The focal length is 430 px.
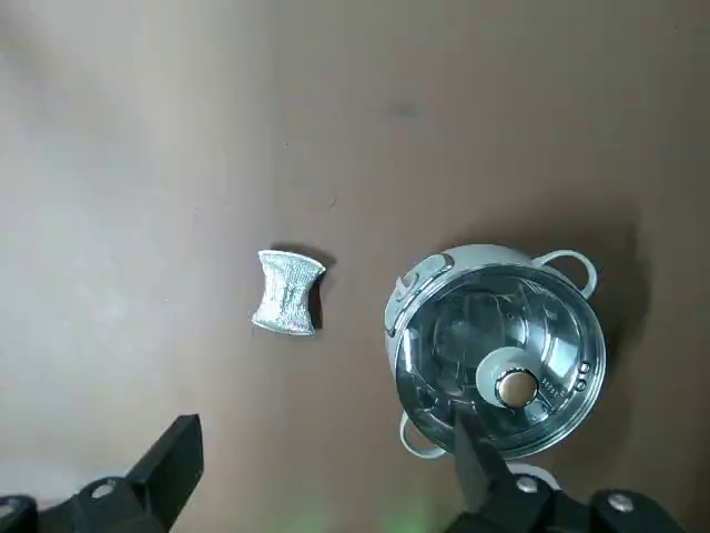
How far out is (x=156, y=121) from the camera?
57.1 cm

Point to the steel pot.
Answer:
(505, 343)

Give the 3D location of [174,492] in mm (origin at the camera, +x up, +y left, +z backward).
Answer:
(-63, 51, -119)

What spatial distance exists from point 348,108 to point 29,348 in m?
0.589

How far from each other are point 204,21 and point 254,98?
11.2 centimetres

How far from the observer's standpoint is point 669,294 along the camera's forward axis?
1.960 ft

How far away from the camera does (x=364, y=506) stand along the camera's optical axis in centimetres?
68.0

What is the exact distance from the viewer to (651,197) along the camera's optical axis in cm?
57.2

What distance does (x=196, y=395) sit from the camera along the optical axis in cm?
64.9

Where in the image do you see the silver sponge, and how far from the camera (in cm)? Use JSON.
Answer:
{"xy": [286, 290], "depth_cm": 59.3}

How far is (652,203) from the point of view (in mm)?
574

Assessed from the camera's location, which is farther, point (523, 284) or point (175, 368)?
point (175, 368)

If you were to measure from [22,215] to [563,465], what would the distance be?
87.6 centimetres

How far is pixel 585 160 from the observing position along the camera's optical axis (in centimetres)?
56.6

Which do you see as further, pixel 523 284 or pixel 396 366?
pixel 523 284

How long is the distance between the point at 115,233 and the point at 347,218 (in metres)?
0.329

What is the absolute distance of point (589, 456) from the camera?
65.1 centimetres

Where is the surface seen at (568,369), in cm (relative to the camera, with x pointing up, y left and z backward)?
(-11.9, -25.0, -50.4)
